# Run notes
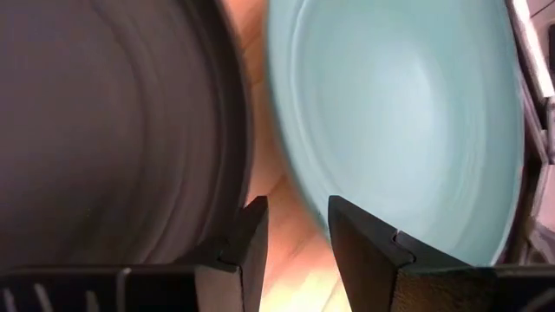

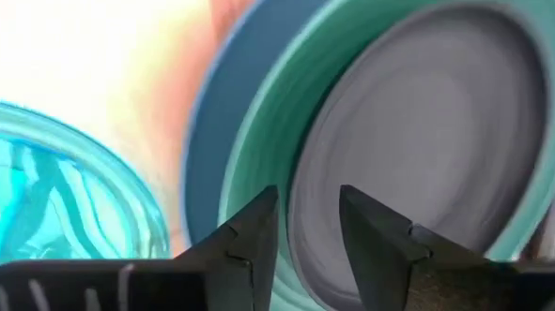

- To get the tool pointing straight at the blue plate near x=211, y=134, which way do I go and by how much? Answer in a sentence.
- To aim the arm at the blue plate near x=211, y=134, jog it 42 mm to the left and 13 mm up.
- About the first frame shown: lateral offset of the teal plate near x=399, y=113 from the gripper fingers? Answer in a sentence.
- I need to move sideways to line up with the teal plate near x=399, y=113, and the move is 69 mm to the right.
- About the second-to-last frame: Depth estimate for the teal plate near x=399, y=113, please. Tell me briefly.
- The teal plate near x=399, y=113 sits 179 mm from the camera.
